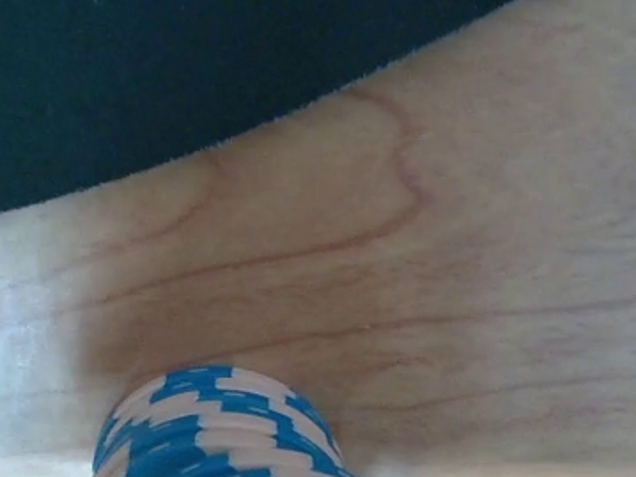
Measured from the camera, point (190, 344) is ten centimetres away.
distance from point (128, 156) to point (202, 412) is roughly four centimetres
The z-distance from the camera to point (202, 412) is nine centimetres.
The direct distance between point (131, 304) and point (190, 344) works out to one centimetre.
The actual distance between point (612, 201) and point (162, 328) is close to seven centimetres.
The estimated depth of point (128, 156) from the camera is nine centimetres.
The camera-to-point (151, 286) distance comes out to ten centimetres.
